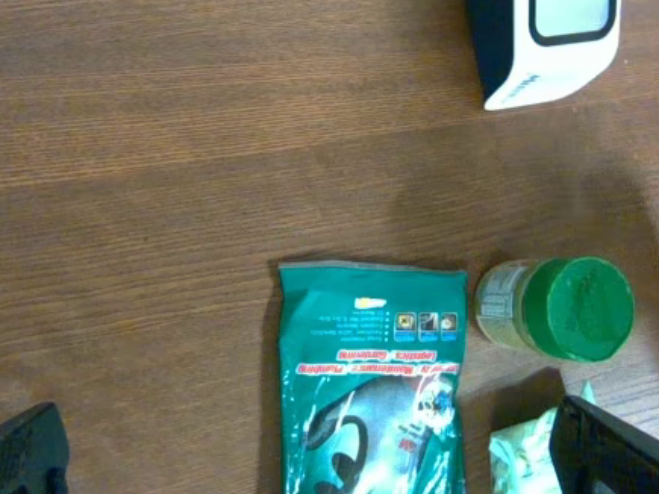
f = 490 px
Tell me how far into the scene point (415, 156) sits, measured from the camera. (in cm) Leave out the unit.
38.0
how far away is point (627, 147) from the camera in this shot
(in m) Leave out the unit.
0.436
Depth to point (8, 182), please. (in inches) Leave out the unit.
11.9
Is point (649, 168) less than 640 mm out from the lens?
Yes
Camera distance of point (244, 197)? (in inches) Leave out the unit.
13.5
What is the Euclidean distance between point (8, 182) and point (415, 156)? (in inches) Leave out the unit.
11.1
